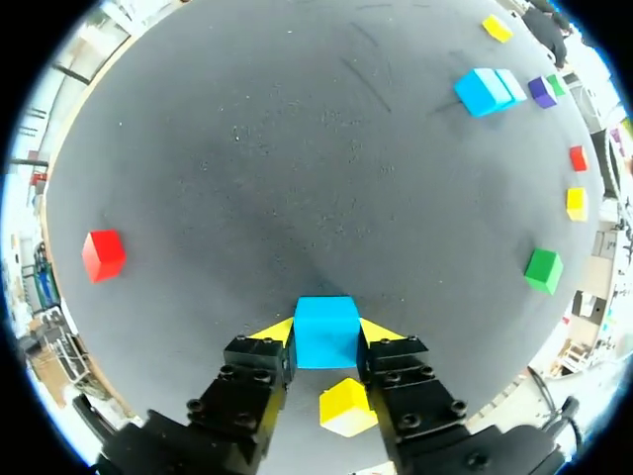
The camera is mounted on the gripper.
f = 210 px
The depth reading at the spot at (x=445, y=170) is 11.1 cm.
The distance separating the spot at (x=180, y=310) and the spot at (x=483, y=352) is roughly 24.7 cm.
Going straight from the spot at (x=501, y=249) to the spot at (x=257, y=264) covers 17.4 cm.
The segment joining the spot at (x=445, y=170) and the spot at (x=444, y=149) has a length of 1.5 cm.
